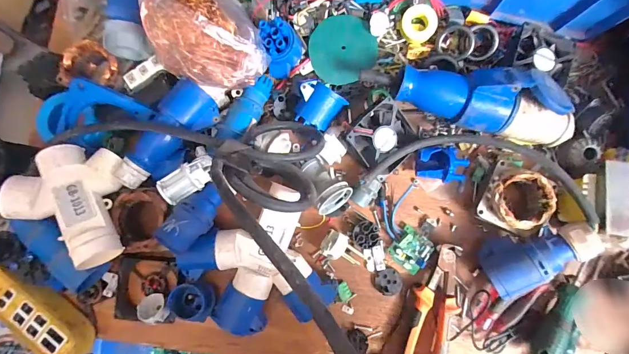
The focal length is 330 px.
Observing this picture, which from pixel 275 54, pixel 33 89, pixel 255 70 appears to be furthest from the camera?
pixel 33 89

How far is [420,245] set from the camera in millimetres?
445

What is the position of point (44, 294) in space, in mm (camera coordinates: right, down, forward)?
(-341, 149, 420)

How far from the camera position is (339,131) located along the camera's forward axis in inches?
16.87

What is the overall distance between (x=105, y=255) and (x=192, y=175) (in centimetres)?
13.2

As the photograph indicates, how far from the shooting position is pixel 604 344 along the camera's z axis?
1.466 feet

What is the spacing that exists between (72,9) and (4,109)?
454 millimetres

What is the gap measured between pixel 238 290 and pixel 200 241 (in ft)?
0.253

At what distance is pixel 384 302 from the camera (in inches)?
17.53

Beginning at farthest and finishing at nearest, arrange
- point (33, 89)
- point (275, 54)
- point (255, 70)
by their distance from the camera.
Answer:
point (33, 89)
point (275, 54)
point (255, 70)

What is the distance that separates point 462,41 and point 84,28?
21.33 inches

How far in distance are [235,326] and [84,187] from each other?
24.5 cm

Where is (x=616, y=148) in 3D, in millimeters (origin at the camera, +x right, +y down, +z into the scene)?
(386, -36, 419)

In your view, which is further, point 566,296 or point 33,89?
point 33,89

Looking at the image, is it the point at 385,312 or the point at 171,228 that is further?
the point at 385,312

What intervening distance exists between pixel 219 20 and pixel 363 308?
394mm

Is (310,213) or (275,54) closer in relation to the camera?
(275,54)

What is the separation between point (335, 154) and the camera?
0.436 metres

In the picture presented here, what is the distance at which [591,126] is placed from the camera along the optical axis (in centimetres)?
41.9

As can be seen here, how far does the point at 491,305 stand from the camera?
41.6 cm

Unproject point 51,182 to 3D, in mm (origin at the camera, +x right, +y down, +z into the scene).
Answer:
(-302, 7, 380)

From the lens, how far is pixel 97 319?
45.6 centimetres

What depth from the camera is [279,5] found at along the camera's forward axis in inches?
18.01
